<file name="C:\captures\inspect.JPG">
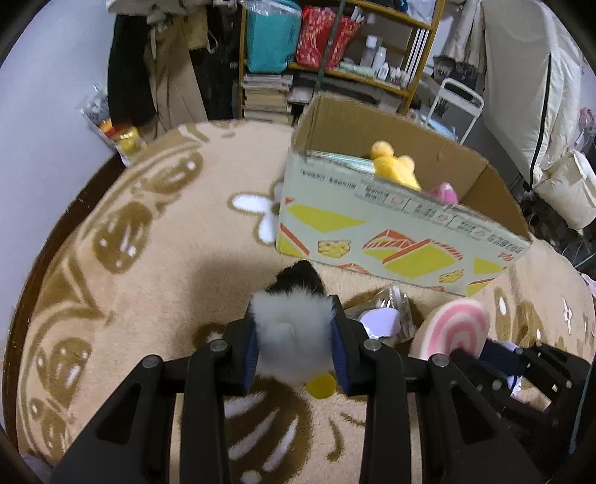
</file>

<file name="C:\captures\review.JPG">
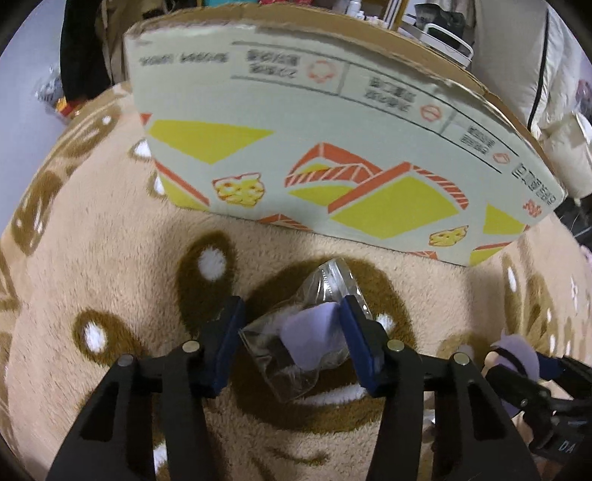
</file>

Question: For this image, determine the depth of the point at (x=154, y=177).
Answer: about 14.4 centimetres

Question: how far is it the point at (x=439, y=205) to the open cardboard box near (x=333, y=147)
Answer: about 6.3 centimetres

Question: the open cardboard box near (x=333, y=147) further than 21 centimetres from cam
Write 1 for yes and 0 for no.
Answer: 0

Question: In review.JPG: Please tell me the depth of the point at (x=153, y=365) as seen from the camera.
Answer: about 6.4 centimetres

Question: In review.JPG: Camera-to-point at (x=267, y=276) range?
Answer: about 13.0 centimetres

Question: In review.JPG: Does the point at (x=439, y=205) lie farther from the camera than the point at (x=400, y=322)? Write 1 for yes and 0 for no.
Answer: 0

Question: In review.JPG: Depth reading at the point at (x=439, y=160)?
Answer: about 7.7 centimetres

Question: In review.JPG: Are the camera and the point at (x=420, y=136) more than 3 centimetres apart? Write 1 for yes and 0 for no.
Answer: 1

